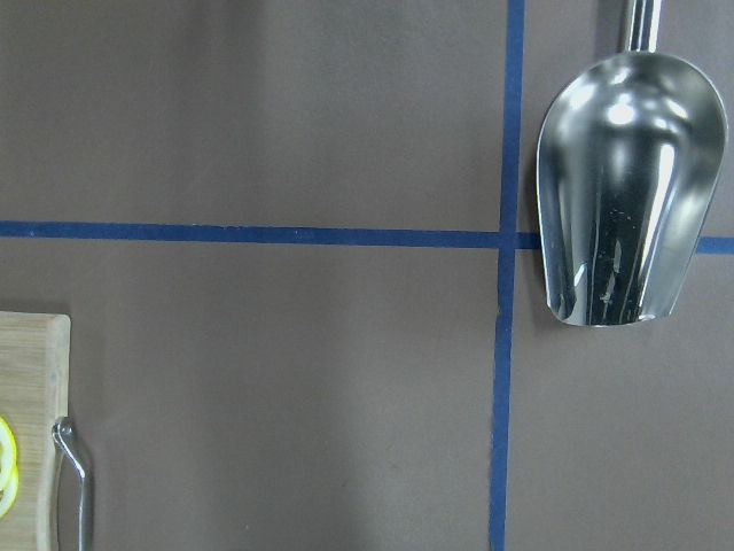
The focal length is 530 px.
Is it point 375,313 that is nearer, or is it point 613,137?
point 613,137

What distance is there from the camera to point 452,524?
0.321 m

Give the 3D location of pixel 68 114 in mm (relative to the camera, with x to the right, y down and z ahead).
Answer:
(-181, -96, 319)

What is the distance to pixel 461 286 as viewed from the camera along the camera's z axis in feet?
1.038

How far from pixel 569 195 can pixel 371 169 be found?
113 mm

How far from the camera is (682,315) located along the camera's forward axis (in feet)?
1.030

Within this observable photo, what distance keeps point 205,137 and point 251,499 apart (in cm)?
22.1

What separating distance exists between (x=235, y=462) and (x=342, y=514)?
72mm

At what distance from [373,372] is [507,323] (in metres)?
0.085

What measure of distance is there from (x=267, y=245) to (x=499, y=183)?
14.3 cm

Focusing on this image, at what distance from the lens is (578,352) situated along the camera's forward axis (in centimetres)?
31.6

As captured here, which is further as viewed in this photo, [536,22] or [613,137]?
[536,22]

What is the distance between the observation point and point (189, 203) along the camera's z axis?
1.045 ft

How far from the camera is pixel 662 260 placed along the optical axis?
0.289 meters

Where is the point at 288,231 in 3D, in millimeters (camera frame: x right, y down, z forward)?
(-48, -25, 318)

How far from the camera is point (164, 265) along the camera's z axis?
320 millimetres

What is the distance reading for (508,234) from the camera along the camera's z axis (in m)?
0.315

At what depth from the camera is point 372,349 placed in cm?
31.9

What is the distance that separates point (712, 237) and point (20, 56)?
42.7cm

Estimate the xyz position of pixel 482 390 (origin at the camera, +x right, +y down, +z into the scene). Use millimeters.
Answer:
(68, 70, 318)
